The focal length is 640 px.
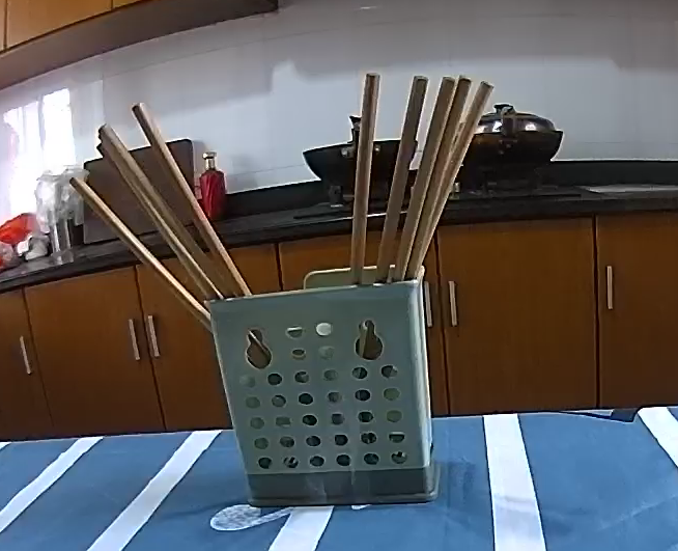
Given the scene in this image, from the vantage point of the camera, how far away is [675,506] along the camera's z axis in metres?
0.32

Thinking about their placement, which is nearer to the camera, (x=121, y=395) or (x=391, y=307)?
(x=391, y=307)

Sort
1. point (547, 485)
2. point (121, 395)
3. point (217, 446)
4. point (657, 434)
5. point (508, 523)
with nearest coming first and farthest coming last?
point (508, 523), point (547, 485), point (657, 434), point (217, 446), point (121, 395)

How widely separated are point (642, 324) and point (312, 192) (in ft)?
3.58

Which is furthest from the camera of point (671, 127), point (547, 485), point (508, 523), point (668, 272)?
point (671, 127)

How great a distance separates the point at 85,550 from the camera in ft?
1.22

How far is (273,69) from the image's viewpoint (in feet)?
6.68

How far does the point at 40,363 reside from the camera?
65.40 inches

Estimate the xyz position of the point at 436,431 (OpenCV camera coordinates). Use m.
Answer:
(0.077, 0.123, 0.493)

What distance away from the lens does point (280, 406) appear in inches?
15.50

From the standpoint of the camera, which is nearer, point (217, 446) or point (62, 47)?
point (217, 446)

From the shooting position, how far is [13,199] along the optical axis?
222.4cm

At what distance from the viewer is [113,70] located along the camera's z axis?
2.11 m

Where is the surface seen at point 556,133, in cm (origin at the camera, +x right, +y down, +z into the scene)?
(55.4, -39.6, 161.5)

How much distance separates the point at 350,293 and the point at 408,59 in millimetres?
1762

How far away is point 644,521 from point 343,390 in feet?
0.64

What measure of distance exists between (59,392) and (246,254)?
67.4 cm

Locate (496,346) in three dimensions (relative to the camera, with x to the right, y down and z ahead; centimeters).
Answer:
(37.4, 16.5, 149.0)

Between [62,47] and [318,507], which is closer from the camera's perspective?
[318,507]

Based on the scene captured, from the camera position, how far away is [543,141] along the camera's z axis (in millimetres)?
1602

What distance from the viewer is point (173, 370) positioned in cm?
160.4

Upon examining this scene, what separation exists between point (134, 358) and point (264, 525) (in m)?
1.33

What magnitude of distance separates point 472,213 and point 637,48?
0.97 metres
